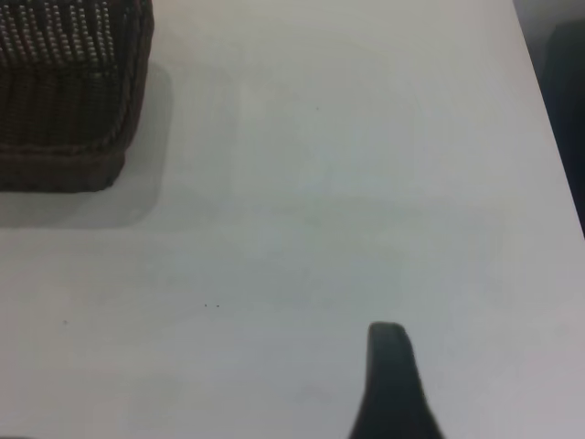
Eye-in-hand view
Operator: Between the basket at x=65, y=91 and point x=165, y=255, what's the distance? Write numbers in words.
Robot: Twenty-one centimetres.
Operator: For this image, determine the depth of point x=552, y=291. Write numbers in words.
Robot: Forty-eight centimetres.
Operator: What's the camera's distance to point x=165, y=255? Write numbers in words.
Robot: Forty-seven centimetres.
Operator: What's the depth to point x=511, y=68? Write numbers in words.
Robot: Sixty-one centimetres.
